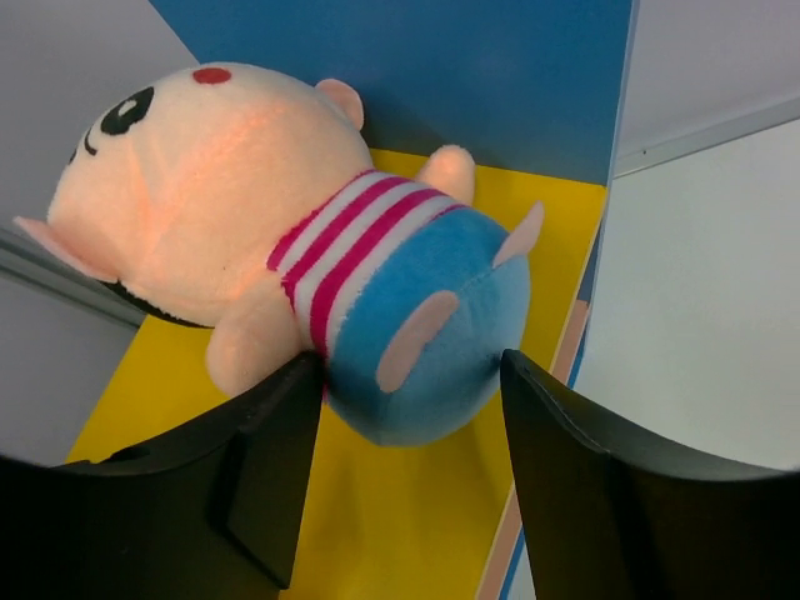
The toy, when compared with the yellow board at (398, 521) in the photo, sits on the left.
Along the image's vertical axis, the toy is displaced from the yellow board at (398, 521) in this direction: up.
